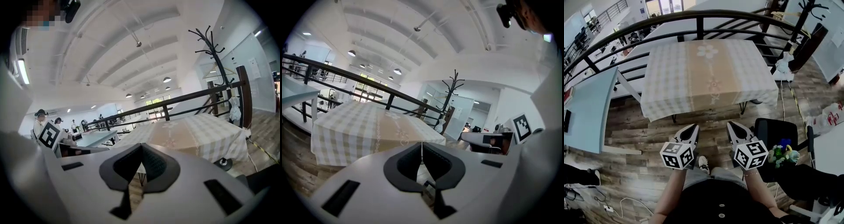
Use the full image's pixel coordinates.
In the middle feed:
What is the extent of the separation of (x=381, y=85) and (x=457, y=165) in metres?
0.913

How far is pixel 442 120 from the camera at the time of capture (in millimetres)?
968

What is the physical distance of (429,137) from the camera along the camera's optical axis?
53.7cm

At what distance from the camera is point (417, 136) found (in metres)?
0.481

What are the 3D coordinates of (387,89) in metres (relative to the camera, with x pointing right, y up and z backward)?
(-0.433, 0.265, -0.752)

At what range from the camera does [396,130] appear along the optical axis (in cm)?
43.3

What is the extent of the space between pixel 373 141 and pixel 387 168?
0.316 meters

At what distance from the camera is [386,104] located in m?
0.836

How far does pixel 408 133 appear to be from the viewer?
1.531 feet

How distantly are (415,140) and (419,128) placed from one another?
23.5 centimetres

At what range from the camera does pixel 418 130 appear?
0.603 metres

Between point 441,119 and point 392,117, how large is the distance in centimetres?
69.2

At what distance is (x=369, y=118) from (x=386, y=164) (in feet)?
1.631

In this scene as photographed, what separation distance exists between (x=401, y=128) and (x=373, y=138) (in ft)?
0.751

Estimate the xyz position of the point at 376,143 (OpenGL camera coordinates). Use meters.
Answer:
(-0.223, -0.162, -0.274)

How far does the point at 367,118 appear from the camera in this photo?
1.272 feet

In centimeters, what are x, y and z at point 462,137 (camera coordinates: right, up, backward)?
(10.0, -6.6, -14.1)

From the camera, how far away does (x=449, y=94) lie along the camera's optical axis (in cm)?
99.0
